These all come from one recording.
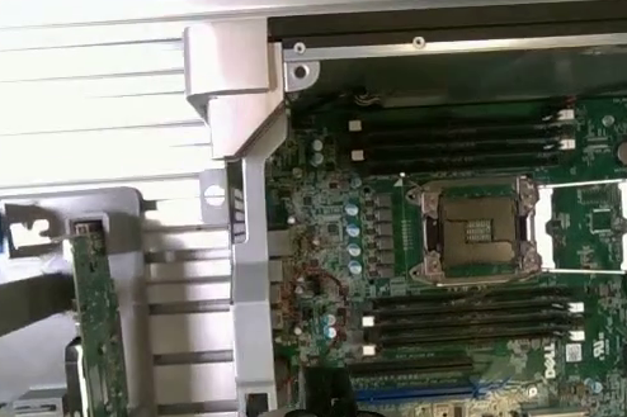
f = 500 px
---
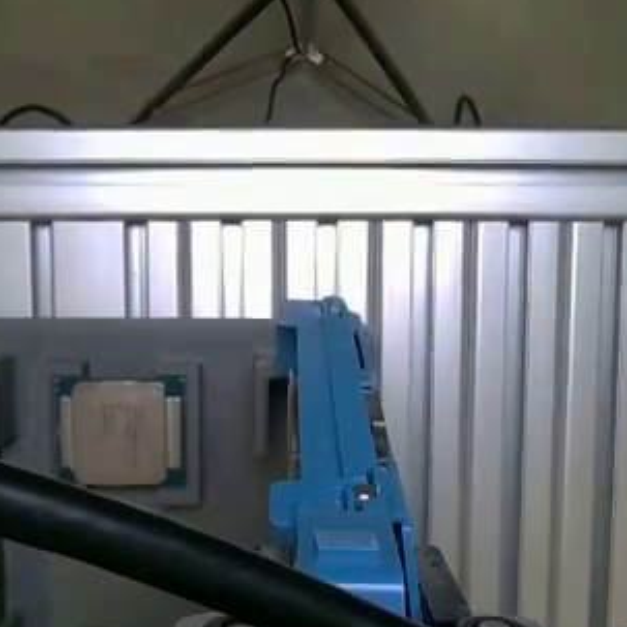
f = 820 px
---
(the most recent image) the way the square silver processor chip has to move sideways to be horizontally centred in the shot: right.
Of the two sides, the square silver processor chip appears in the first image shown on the right.
